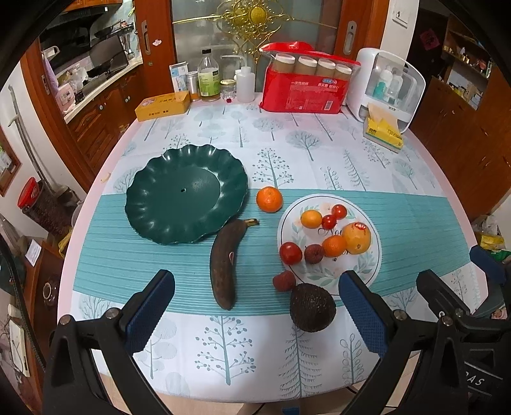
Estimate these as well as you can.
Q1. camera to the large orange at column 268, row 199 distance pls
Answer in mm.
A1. 322 millimeters

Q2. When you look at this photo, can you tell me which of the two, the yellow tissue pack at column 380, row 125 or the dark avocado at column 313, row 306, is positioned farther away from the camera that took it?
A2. the yellow tissue pack

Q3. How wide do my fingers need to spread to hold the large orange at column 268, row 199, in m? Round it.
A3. 0.04 meters

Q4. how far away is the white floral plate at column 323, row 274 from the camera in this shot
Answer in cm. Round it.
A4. 29 centimeters

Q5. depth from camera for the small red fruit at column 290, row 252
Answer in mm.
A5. 279 millimeters

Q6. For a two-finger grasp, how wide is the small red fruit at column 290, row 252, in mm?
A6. 32 millimeters

